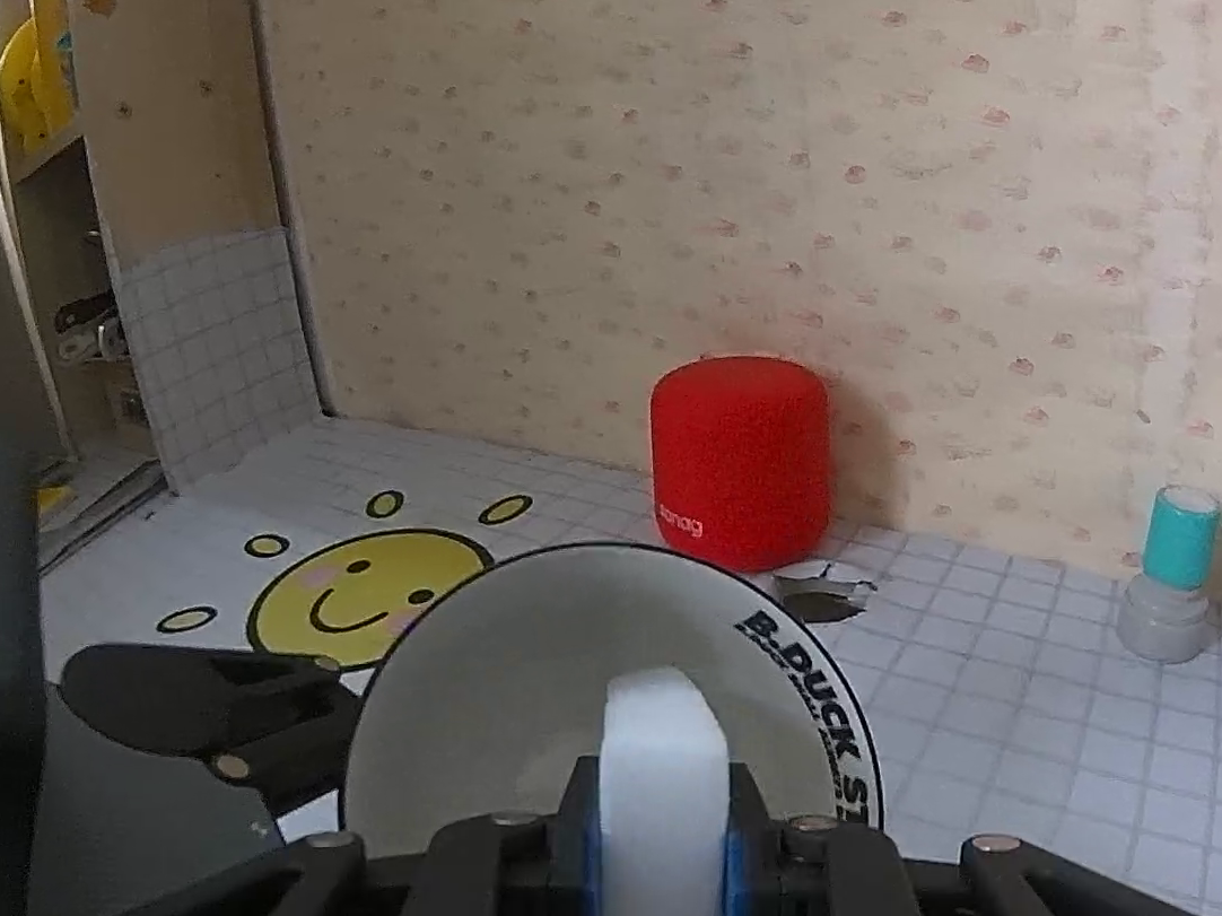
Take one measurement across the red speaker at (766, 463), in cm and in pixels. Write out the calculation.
Physical size ~ 7.6 cm
Edge pixels: (653, 467), (829, 461)
Size in the image = sqrt((829 - 653)**2 + (467 - 461)**2) = 176 px
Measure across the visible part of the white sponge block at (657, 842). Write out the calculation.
Physical size ~ 1.6 cm
Edge pixels: (602, 842), (724, 842)
Size in the image = 724 - 602 = 122 px
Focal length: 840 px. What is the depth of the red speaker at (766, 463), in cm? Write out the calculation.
Distance = focal length * physical size / size in the image = 840 * 7.6 / 176 = 36.3 cm
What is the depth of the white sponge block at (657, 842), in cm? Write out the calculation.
Distance = focal length * physical size / size in the image = 840 * 1.6 / 122 = 11.0 cm
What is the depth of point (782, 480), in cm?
34.6
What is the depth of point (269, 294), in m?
0.526
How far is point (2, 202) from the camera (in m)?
0.480
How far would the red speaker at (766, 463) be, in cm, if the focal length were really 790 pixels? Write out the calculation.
Distance = focal length * physical size / size in the image = 790 * 7.6 / 176 = 34.1 cm
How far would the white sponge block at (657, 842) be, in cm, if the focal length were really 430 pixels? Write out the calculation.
Distance = focal length * physical size / size in the image = 430 * 1.6 / 122 = 5.6 cm
